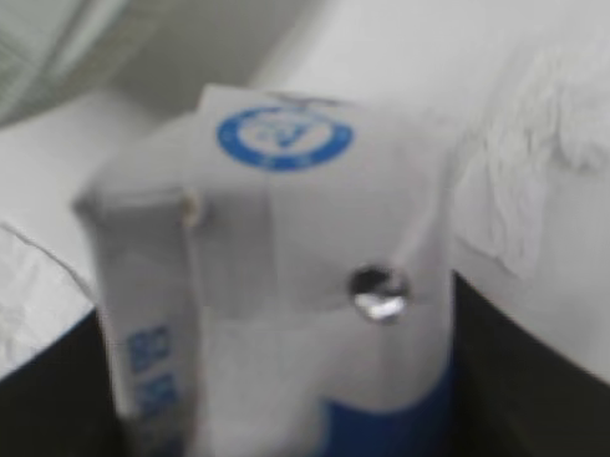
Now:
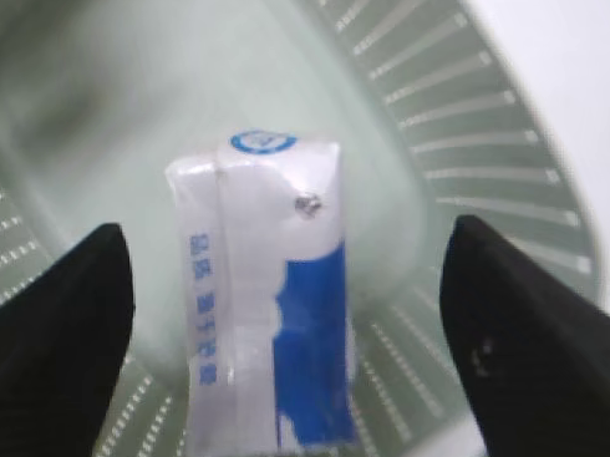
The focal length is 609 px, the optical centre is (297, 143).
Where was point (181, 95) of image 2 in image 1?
out of view
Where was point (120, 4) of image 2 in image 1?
out of view
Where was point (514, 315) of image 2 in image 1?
on the gripper
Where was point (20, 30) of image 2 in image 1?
out of view
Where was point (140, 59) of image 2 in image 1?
out of view
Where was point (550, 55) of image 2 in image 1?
out of view
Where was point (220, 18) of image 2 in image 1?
out of view
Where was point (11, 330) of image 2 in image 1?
on the gripper
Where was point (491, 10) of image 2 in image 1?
out of view
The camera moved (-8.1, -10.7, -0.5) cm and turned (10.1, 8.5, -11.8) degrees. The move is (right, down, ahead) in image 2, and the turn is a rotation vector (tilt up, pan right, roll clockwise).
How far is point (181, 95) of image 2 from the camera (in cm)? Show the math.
In image 1: out of view, so can't triangulate
Depth by eye ≈ 27.3 cm
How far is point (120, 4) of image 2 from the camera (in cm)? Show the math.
In image 1: out of view, so can't triangulate
Depth by eye ≈ 27.5 cm
